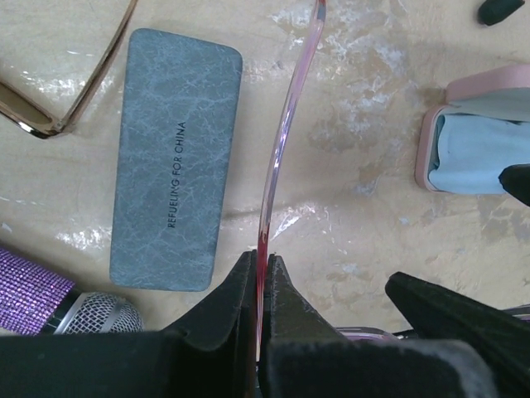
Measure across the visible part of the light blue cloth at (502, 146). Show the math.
Actual size ≈ 6.2 cm
Edge pixels: (498, 193), (505, 121)
Apparent size = √((505 - 498)² + (193 - 121)²) = 72 px
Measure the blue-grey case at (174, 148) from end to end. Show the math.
Actual size ≈ 15.7 cm
Edge pixels: (160, 288), (187, 37)
Apparent size = √((187 - 160)² + (288 - 37)²) = 252 px
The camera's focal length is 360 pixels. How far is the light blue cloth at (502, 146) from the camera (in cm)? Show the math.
Distance = focal length × actual size / apparent size = 360 × 6.2 / 72 = 31.0 cm
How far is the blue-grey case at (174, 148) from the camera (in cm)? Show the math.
Distance = focal length × actual size / apparent size = 360 × 15.7 / 252 = 22.4 cm
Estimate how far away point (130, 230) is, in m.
0.221
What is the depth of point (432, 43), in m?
0.272
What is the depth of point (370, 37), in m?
0.261
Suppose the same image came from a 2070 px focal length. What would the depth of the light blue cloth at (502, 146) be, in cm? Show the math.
Distance = focal length × actual size / apparent size = 2070 × 6.2 / 72 = 178.2 cm
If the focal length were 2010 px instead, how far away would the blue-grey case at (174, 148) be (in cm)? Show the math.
Distance = focal length × actual size / apparent size = 2010 × 15.7 / 252 = 125.2 cm
